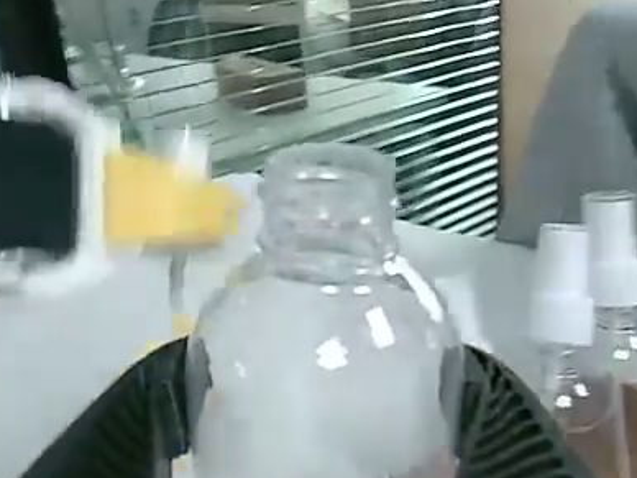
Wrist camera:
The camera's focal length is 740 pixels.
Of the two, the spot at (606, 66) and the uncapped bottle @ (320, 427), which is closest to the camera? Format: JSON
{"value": "uncapped bottle @ (320, 427)"}
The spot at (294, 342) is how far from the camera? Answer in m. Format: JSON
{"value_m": 0.115}
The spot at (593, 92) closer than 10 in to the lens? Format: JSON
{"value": false}
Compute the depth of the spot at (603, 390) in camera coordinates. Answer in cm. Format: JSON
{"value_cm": 29.3}
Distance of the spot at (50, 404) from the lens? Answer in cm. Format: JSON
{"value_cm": 43.8}
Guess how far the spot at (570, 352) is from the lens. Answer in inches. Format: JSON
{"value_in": 11.3}
